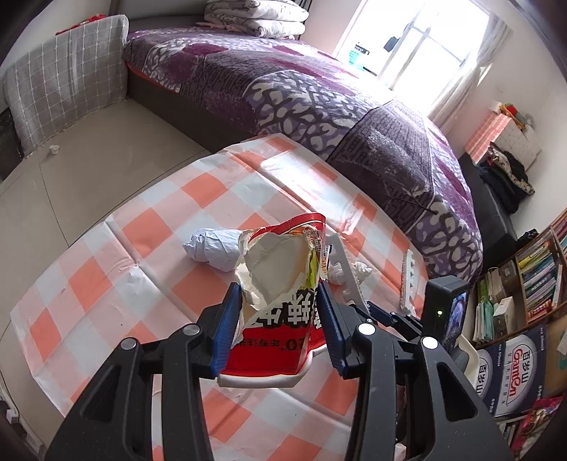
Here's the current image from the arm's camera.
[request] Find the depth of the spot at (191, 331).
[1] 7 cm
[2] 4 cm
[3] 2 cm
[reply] [1]
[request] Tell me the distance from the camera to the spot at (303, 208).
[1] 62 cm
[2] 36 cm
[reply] [2]
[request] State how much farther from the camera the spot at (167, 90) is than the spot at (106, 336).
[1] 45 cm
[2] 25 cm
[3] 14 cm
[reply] [1]
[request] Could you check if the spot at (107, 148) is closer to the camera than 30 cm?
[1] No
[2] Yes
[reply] [1]
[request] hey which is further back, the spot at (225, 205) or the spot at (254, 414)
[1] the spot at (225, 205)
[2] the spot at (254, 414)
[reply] [1]
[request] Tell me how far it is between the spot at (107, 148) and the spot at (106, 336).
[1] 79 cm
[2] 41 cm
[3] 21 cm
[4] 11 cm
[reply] [1]
